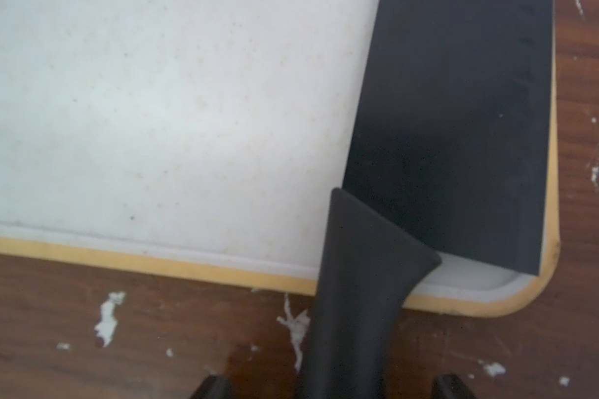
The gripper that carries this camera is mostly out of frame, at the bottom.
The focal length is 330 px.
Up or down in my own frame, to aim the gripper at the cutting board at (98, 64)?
Up.
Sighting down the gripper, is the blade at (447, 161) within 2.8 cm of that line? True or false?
False
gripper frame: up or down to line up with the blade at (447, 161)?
Up.
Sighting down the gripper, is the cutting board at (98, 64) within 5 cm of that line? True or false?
False
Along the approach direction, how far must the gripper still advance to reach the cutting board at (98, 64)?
About 59 mm.
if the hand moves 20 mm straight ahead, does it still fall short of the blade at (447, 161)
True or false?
True
